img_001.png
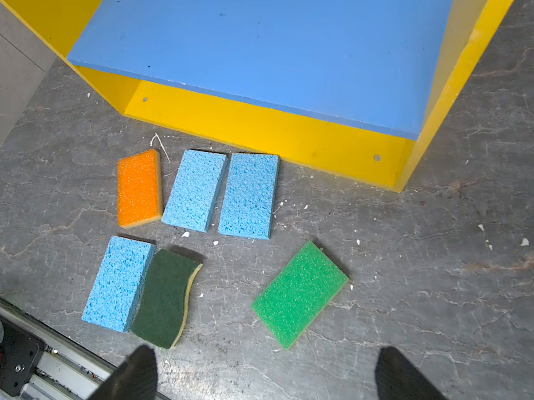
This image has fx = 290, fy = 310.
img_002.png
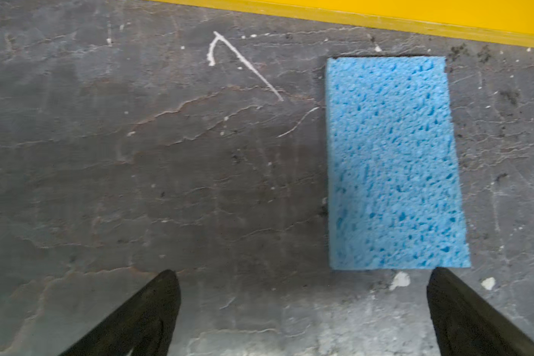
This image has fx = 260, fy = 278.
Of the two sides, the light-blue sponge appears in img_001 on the left.
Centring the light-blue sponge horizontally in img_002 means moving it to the left.
